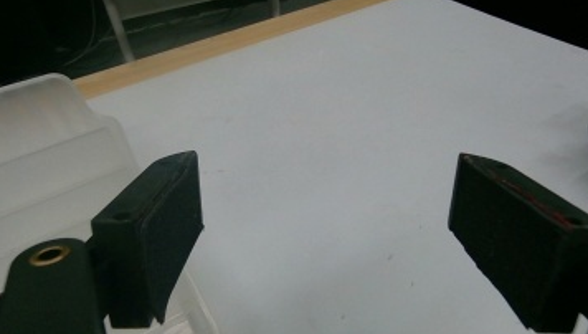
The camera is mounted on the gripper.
what is distance between point [471, 285] and point [425, 71]
A) 45 cm B) 14 cm C) 25 cm D) 81 cm
-> C
Does the camera see point [425, 71] at a greater distance than the tub located at [22, 171]?
A) Yes B) No
-> A
Estimate the depth separation of point [94, 53] relative to point [275, 169].
A) 124 cm B) 70 cm
-> A
What's the distance from my viewpoint to point [502, 91]?
A) 62 cm B) 38 cm C) 23 cm D) 103 cm
-> B
